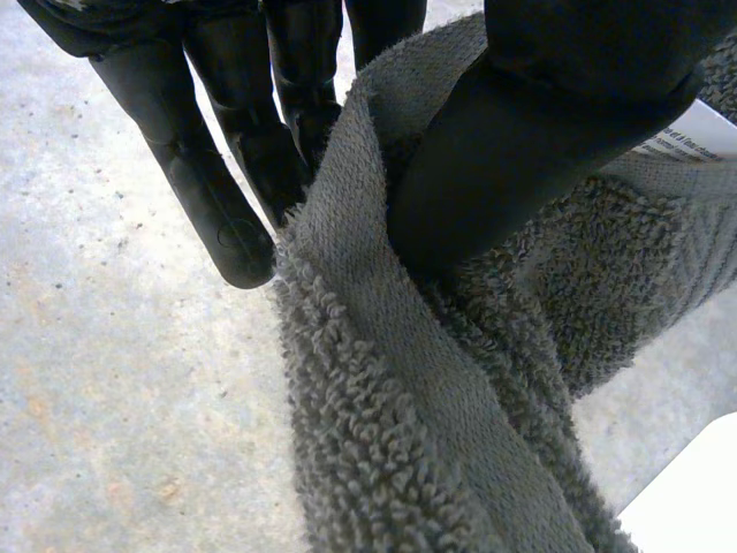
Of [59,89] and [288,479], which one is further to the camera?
[59,89]

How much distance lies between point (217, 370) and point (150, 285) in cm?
16.7

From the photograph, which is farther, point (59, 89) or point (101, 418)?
point (59, 89)

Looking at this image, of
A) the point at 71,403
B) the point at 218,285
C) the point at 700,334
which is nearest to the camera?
the point at 71,403

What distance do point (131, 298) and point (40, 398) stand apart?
171mm

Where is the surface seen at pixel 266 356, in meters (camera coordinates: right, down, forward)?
(-0.158, 0.117, 0.695)

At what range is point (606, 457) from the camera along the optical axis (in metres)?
0.782

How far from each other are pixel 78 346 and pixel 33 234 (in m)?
0.186

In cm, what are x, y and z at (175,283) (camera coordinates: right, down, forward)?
(-29.9, 0.6, 69.6)

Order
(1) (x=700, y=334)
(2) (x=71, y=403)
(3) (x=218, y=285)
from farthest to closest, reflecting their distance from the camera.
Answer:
1. (1) (x=700, y=334)
2. (3) (x=218, y=285)
3. (2) (x=71, y=403)

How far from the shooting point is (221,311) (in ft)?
2.298

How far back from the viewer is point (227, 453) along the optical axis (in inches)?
24.96

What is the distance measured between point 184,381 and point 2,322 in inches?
10.09

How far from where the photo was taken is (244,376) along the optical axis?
2.221 ft

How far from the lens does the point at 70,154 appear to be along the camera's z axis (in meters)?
0.715

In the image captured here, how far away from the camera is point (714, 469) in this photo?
0.726 metres

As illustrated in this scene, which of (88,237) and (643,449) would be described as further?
(643,449)

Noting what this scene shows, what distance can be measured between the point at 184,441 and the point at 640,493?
750 mm

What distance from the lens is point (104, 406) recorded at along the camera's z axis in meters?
0.614

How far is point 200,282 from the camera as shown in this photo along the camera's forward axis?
0.707m

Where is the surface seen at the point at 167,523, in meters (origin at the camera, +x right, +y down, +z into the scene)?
(-0.264, 0.319, 0.586)

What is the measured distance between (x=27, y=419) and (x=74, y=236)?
265 mm

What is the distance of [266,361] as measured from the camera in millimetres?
693
